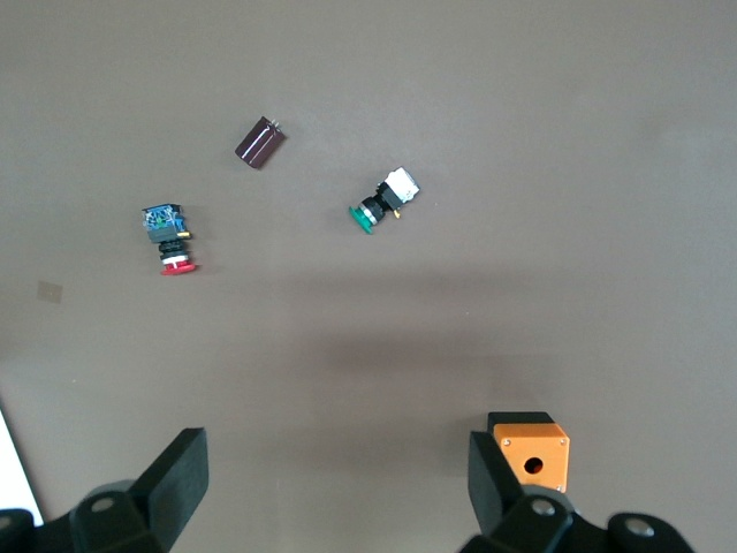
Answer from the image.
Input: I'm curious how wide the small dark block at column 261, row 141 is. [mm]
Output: approx. 33 millimeters
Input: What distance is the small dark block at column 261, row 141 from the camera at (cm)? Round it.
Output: approx. 49 centimeters
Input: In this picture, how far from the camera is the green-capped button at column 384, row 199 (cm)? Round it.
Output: approx. 49 centimeters
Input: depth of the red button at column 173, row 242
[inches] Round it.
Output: approx. 20 inches
